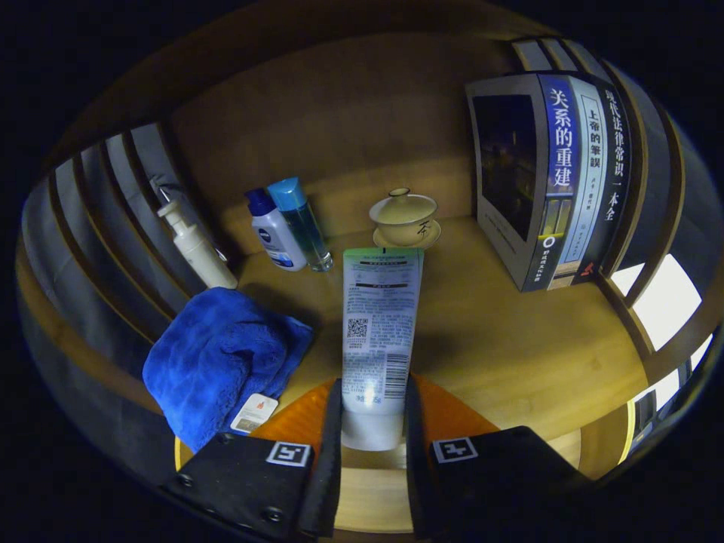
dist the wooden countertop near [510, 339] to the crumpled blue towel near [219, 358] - 25 centimeters.
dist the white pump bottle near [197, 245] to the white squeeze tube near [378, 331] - 32 centimeters.
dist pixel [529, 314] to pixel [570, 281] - 8 centimeters.
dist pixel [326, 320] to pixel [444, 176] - 29 centimeters.
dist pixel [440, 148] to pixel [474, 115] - 9 centimeters.
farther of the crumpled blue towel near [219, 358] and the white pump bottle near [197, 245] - The white pump bottle.
